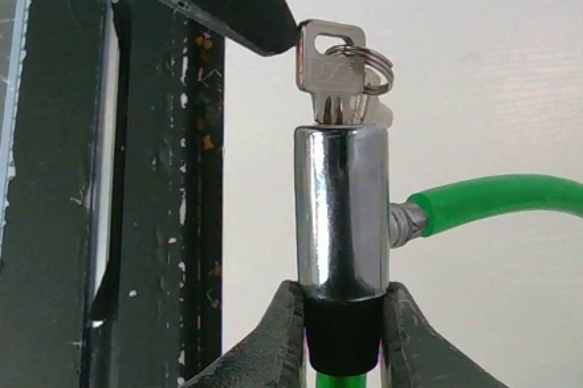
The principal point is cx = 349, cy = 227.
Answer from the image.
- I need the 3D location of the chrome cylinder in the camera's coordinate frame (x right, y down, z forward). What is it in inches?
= (-0.1, -0.6, 4.7)
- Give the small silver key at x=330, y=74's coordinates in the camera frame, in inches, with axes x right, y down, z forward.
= (-0.2, -1.4, 5.1)
